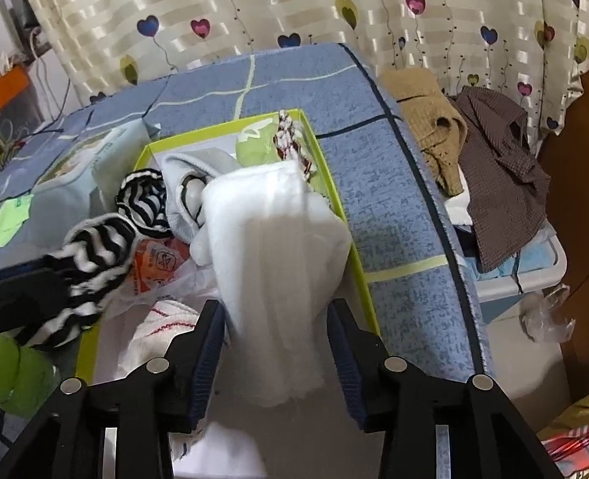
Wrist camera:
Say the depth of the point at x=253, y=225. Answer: 11.2 cm
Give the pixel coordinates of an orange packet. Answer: x=157, y=264
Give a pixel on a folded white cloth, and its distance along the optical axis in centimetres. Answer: x=279, y=250, 11.5 cm
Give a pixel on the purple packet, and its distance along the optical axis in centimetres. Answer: Not in this picture
